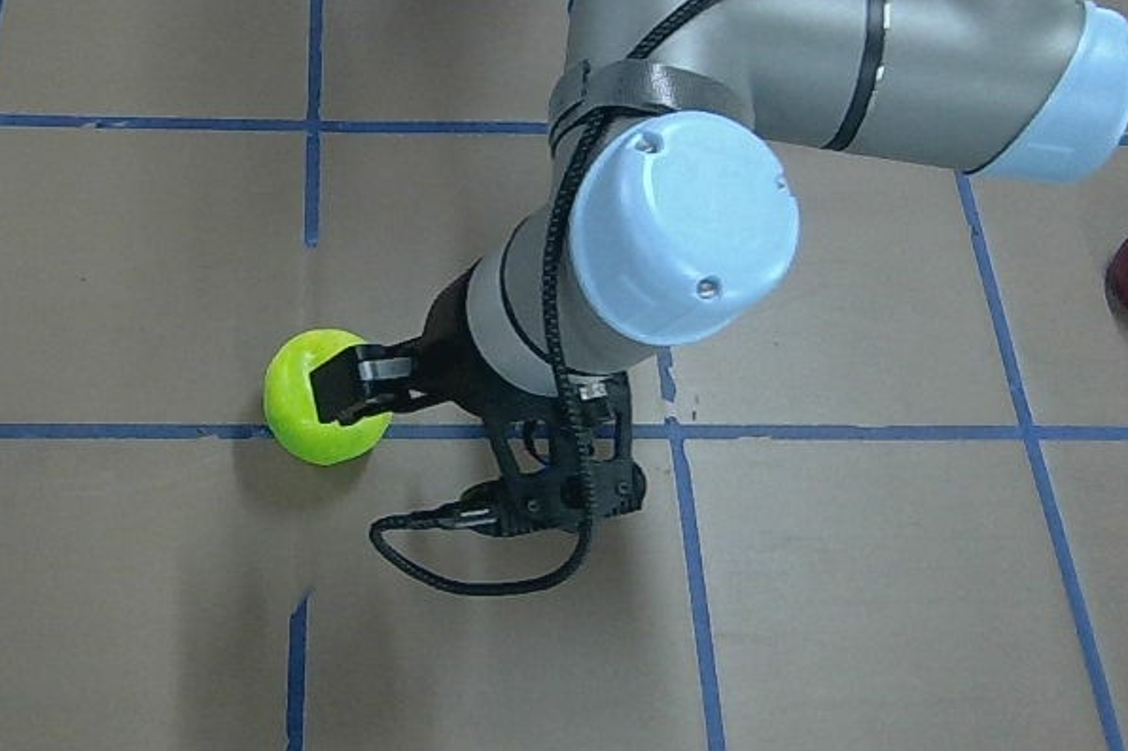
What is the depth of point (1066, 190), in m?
0.979
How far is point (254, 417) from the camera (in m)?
0.856
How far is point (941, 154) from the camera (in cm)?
53.3
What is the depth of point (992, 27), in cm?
51.0
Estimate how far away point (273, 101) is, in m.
0.983
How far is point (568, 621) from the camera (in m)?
0.798
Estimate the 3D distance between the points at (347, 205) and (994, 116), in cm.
50.8
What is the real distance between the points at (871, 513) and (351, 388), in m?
0.398
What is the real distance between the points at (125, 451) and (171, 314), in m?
0.102
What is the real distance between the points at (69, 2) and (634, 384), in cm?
51.9
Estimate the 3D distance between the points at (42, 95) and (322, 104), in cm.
20.8
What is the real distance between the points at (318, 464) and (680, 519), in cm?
23.1
